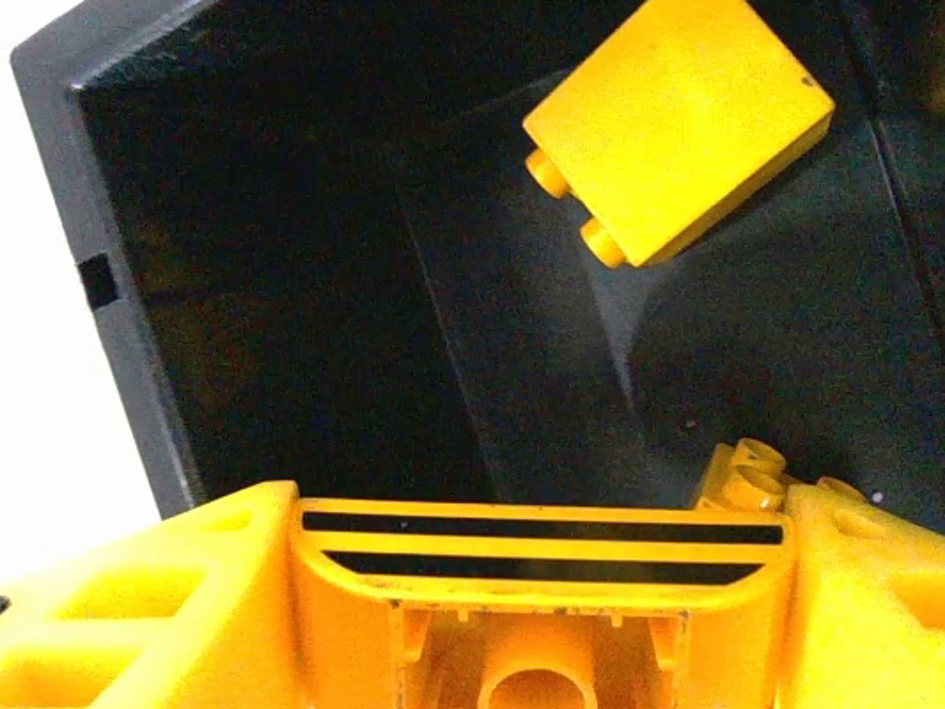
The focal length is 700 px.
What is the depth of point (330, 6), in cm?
9.9
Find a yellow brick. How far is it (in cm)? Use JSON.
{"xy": [679, 107], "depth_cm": 10.7}
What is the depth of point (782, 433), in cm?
13.8
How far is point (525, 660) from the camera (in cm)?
7.3
